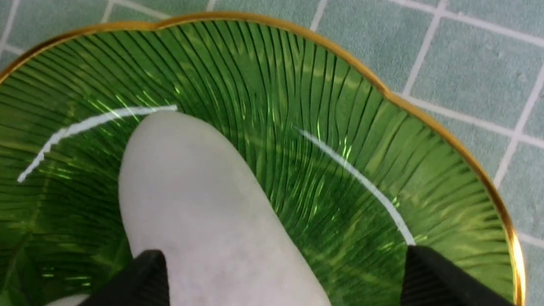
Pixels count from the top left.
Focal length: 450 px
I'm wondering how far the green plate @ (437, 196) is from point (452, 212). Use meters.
Approximately 0.008 m.

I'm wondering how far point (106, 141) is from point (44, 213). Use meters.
Approximately 0.043 m.

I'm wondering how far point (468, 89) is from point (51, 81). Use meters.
Approximately 0.170 m.

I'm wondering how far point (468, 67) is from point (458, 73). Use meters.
Approximately 0.004 m.

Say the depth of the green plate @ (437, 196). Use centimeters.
16.7 cm.

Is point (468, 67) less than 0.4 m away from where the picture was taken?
yes

